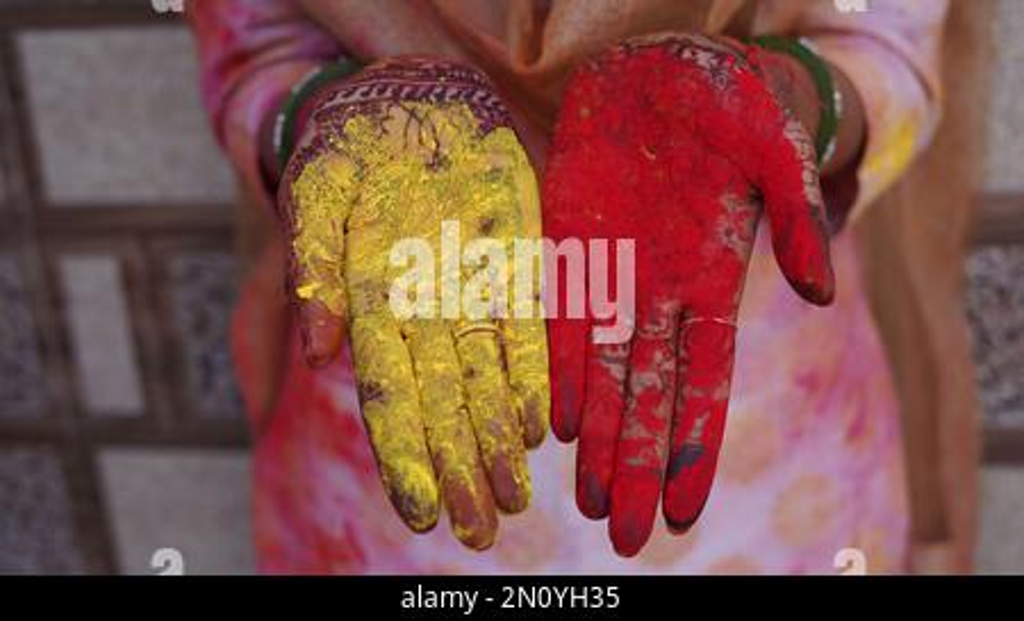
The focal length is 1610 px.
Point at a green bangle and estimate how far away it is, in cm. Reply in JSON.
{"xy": [820, 85], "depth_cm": 54.9}
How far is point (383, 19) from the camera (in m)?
0.566
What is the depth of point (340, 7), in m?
0.571
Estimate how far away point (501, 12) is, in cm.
56.2
